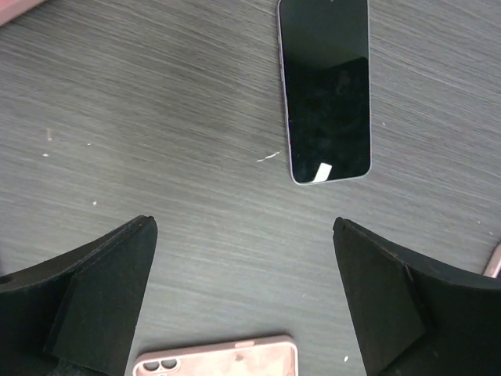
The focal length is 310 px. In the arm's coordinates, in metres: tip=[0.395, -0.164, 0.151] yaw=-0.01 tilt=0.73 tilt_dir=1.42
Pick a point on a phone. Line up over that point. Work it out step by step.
Phone: pixel (322, 33)
Going straight down, the gripper lands at: (226, 186)
Offset right in the image: about 0.081 m
Offset up in the image: about 0.132 m
Image right, in the arm's axes = (cos(yaw), sin(yaw)) = (cos(-0.01), sin(-0.01)) = (1.000, -0.010)
Image up, in the arm's axes = (-sin(yaw), cos(yaw)) = (0.010, 1.000)
Move = offset right * image right + offset up * image up = 0.081 * (1.000, -0.010) + 0.132 * (0.010, 1.000) = (0.082, 0.131) m
New position = tip + move = (0.395, -0.164) + (0.082, 0.131) = (0.477, -0.033) m
Distance to move = sqrt(0.082^2 + 0.131^2) = 0.155 m
Lined up already (within 0.02 m)? 0.155 >= 0.02, so no
